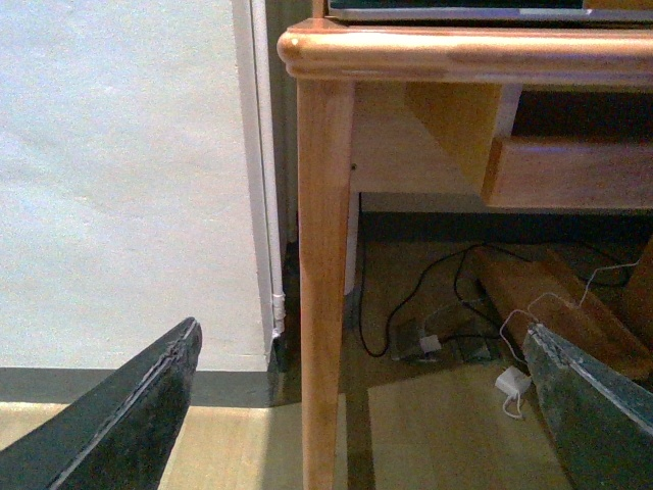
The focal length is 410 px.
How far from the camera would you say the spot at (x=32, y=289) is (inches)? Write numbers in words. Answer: Twenty-eight inches
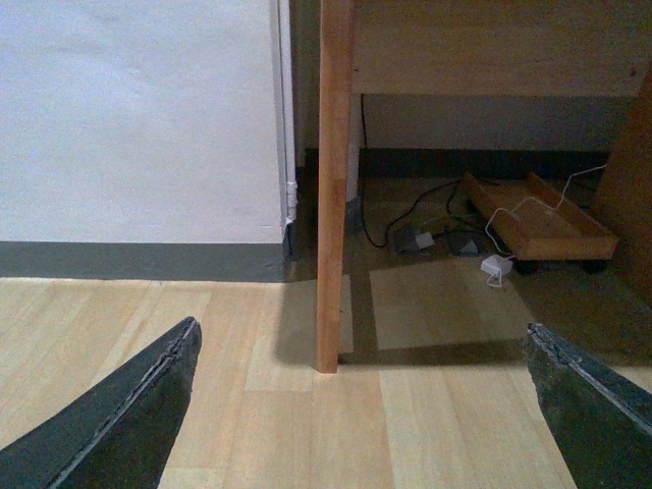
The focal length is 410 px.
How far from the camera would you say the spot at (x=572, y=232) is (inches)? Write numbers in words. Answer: Forty-one inches
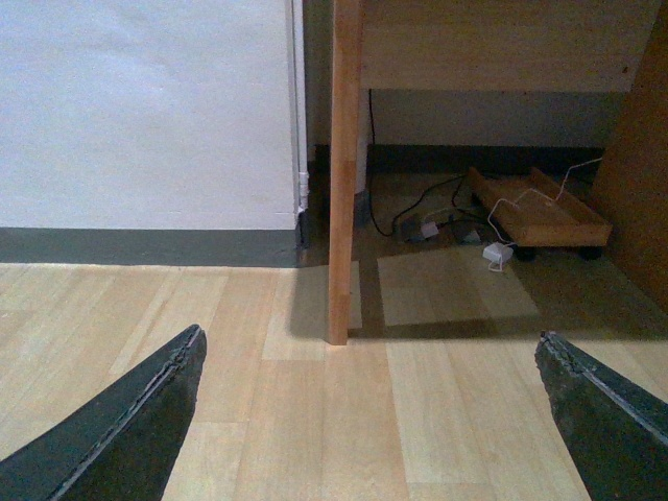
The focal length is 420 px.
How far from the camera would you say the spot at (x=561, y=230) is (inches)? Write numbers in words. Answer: Forty-two inches
